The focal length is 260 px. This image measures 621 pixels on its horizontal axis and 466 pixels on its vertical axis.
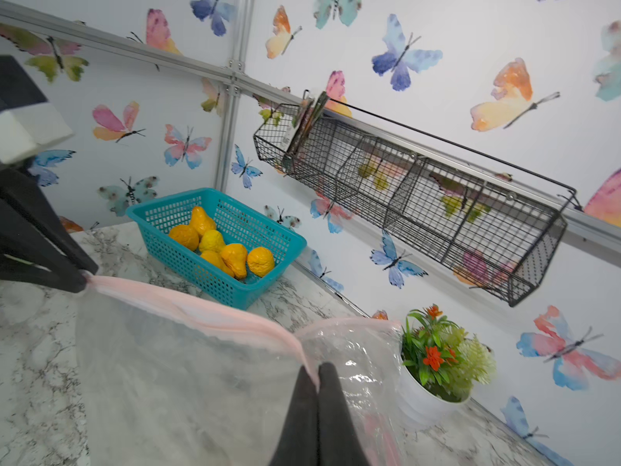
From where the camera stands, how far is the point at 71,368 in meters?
0.381

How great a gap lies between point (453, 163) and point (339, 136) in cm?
25.3

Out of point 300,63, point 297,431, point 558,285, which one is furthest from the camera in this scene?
point 300,63

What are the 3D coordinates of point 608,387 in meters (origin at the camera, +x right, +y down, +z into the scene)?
(0.511, 0.248, 0.447)

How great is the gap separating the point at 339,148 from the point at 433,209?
248 millimetres

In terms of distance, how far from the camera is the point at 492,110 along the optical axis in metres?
0.458

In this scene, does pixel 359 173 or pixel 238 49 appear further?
pixel 238 49

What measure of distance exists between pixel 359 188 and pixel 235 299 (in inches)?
13.90

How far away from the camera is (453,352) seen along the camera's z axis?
15.91 inches

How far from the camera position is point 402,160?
54.5cm

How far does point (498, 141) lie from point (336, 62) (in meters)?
0.376

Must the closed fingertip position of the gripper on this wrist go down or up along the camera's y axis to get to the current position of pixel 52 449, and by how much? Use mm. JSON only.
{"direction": "down", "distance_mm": 188}

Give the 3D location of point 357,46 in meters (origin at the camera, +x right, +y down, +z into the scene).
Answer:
(0.103, -0.379, 0.567)

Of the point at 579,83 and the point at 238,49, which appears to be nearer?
the point at 579,83

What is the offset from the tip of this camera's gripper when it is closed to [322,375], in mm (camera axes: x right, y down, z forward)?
(4, -7, -10)

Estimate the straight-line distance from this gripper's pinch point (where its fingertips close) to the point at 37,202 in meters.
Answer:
0.222

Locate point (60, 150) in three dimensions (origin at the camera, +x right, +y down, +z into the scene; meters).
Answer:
(-0.545, -0.167, 0.566)

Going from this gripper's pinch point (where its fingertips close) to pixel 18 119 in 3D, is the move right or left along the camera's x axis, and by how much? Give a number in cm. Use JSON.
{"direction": "left", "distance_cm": 14.7}

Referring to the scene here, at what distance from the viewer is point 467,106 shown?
47.6 centimetres

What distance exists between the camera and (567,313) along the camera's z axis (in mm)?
464

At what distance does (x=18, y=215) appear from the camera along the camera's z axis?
16.6 centimetres

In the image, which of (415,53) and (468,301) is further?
(468,301)

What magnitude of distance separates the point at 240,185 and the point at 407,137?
0.556 metres

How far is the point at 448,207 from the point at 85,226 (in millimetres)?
865

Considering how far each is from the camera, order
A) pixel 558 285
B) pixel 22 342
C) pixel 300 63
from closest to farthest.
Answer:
pixel 22 342
pixel 558 285
pixel 300 63

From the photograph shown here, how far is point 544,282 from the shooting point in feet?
1.556

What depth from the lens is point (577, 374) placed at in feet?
1.543
